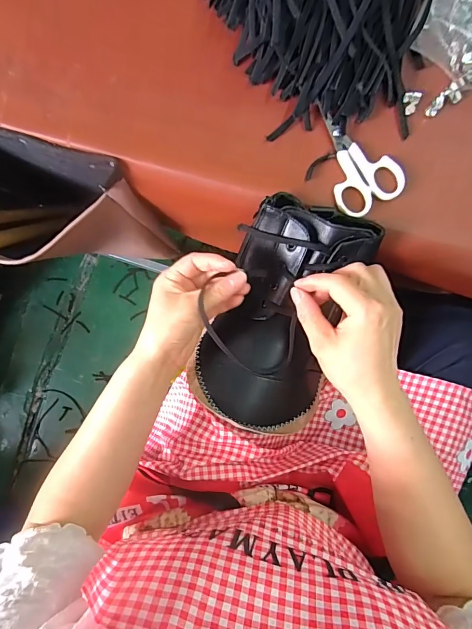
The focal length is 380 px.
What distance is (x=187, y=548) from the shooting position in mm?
238

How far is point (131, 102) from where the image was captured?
0.42 meters

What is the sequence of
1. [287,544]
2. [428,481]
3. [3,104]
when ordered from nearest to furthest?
[287,544] < [428,481] < [3,104]

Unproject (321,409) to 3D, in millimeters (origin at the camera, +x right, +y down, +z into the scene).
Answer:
(108, 127, 484)

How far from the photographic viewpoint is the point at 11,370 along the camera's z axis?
107.4 centimetres

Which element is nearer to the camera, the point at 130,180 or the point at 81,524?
the point at 81,524

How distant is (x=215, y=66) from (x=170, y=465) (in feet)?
1.35

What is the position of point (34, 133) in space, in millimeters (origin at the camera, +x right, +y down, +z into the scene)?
(-209, -179, 416)

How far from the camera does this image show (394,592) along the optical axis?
9.46 inches

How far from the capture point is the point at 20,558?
249mm

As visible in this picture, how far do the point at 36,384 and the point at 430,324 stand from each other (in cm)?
102.2

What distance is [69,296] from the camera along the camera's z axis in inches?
43.51

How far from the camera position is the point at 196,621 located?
189 millimetres

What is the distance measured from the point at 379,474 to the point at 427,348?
208mm

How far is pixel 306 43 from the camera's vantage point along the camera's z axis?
39.9 cm

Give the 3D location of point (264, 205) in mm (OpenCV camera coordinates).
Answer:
(23, -93, 377)

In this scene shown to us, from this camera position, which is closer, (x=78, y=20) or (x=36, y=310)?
(x=78, y=20)

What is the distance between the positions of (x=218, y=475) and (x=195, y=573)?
18.1cm

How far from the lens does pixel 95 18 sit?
0.43 meters

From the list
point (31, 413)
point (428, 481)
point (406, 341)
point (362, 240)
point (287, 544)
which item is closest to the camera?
point (287, 544)

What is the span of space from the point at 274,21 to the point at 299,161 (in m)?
0.11

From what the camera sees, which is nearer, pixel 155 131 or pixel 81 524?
pixel 81 524

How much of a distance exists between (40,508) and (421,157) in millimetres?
490
